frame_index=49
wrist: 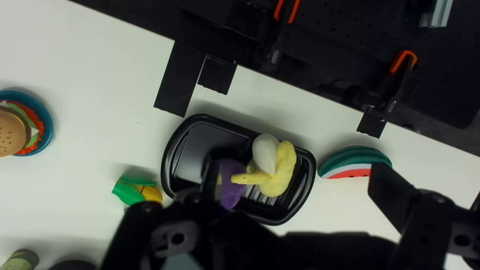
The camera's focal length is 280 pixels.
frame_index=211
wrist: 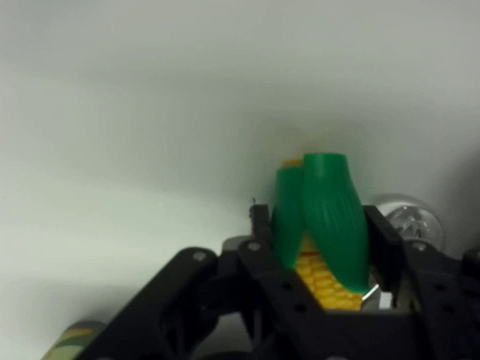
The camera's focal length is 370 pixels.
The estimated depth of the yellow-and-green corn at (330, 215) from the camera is 149 millimeters.
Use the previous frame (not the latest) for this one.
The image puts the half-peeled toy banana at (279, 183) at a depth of 422 millimeters.
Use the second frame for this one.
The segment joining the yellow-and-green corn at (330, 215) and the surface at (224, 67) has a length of 84 millimeters.
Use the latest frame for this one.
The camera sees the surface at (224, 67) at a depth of 173 millimeters.
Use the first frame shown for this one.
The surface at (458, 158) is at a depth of 536 millimeters.
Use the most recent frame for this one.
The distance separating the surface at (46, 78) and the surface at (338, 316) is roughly 172 millimeters.
